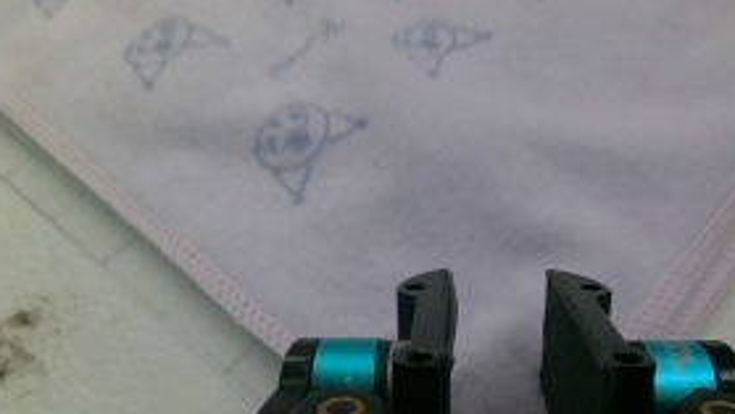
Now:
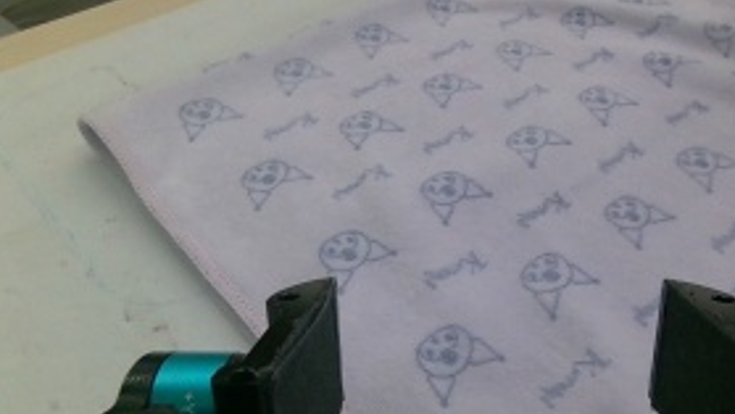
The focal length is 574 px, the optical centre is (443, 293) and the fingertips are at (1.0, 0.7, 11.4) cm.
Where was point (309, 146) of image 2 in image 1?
out of view
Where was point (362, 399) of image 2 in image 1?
[59, 103]
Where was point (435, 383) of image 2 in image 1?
[142, 70]
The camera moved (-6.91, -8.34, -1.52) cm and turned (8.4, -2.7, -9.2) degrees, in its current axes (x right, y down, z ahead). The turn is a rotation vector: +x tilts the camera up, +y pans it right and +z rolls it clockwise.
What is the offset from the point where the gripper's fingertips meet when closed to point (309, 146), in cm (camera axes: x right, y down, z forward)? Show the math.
Same point in image 1: out of view, so can't triangulate
Depth: about 27.3 cm
Right of the camera = (x - centre x) * depth / focal length = (309 - 443) * 27.3 / 574 = -6.4 cm
Down from the camera = (y - centre y) * depth / focal length = (146 - 293) * 27.3 / 574 = -7.0 cm
From the fingertips = (right, down, depth) - fingertips = (-6.4, -7.0, 27.3) - (1.0, 0.7, 11.4) = (-7.4, -7.7, 15.9) cm
Between the fingers? no
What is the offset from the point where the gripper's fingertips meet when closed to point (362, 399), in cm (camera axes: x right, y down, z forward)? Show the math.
Same point in image 1: (59, 103)
Lens distortion: small
Corrected for the turn = (59, 103) rotated by (-8.4, 2.7, 9.2) degrees = (138, 144)
Disparity in y = 144 - 399 = -255 px
Pixels from centre = 144 - 293 = -149 px
Depth = (focal length * move down - pixels from centre * move ahead) / disparity = (574 * (-8.34) - (-149) * (-1.52)) / (-255) = (-4787.16 - 226.48) / (-255) = -5013.64 / (-255) = 19.7 cm
Right of the camera = (x - centre x) * depth / focal length = (362 - 443) * 19.7 / 574 = -2.8 cm
Down from the camera = (y - centre y) * depth / focal length = (399 - 293) * 19.7 / 574 = 3.6 cm
From the fingertips = (right, down, depth) - fingertips = (-2.8, 3.6, 19.7) - (1.0, 0.7, 11.4) = (-3.8, 2.9, 8.3) cm
Between the fingers? no
